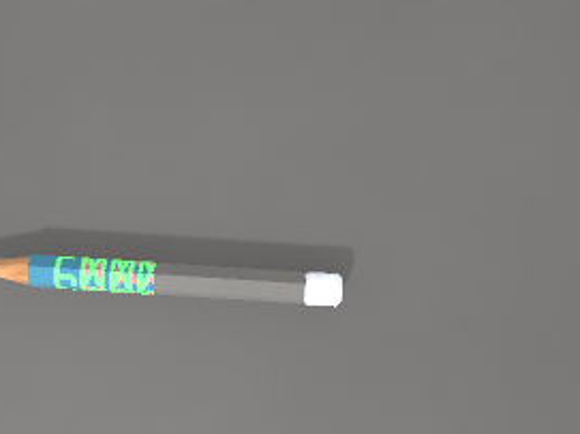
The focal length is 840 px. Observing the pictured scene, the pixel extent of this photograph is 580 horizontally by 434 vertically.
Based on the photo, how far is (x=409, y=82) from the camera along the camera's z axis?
0.211 meters

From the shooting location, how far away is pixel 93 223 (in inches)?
8.40

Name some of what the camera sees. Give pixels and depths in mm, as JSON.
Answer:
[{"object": "pencil", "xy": [168, 279], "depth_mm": 209}]

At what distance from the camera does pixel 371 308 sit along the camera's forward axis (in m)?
0.221

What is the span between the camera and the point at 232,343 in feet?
0.725

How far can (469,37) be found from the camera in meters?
0.209

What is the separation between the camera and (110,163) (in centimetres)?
21.1
